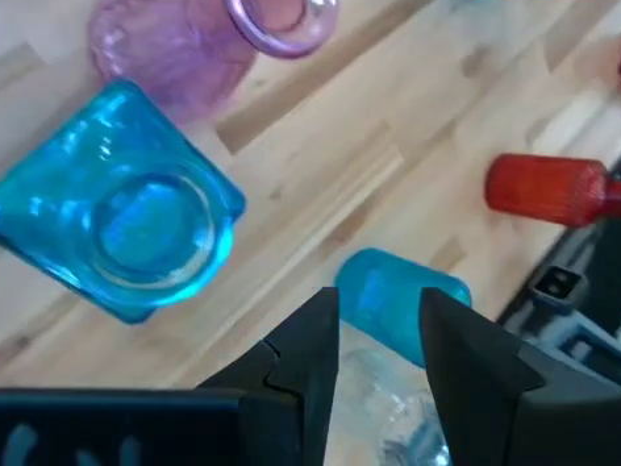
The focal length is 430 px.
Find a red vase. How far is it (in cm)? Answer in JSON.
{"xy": [563, 191], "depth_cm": 35.0}
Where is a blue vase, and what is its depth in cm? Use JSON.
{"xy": [379, 281], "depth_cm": 29.9}
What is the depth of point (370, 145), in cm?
32.1
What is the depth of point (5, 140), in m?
0.20
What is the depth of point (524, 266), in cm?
48.1
